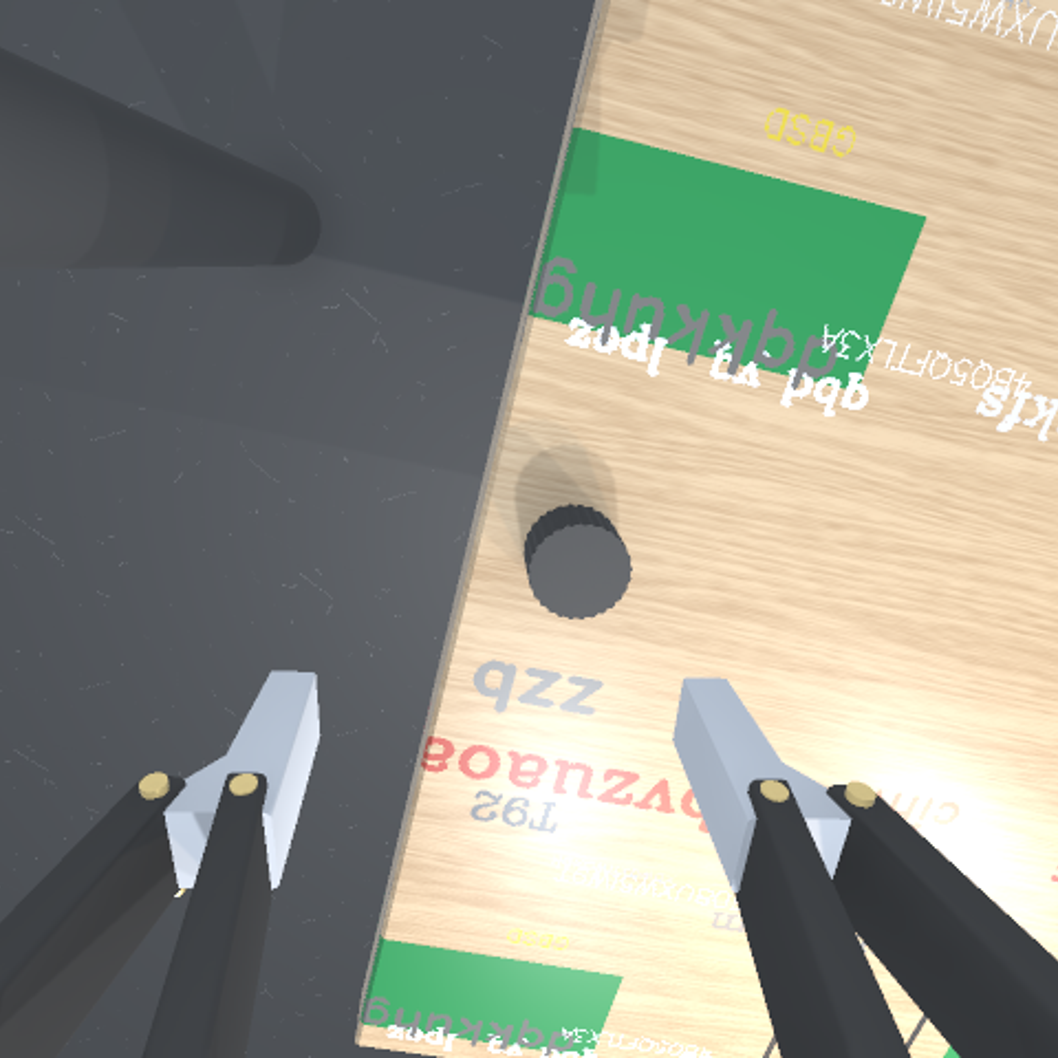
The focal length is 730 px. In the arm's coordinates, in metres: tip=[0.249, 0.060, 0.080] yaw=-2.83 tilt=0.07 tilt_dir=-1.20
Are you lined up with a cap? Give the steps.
Cap: at (576, 563)
Spot straight below the gripper: (486, 535)
Gap right in the picture ≈ 0.030 m
Gap up in the picture ≈ -0.001 m
Picture right, in the arm's axes = (cos(yaw), sin(yaw)) = (cos(-2.83), sin(-2.83)) = (-0.952, -0.307)
Picture up, in the arm's axes = (-sin(yaw), cos(yaw)) = (0.307, -0.952)
Move = gap right × picture right + gap up × picture up = 0.030 × (-0.952, -0.307) + (-0.001) × (0.307, -0.952) = (-0.029, -0.008) m
Goal = tip + move = (0.249, 0.060) + (-0.029, -0.008) = (0.220, 0.052) m
Length of the move = √((-0.029)² + (-0.008)²) = 0.030 m
Lined up (within 0.02 m)? 0.030 ≥ 0.02, so no
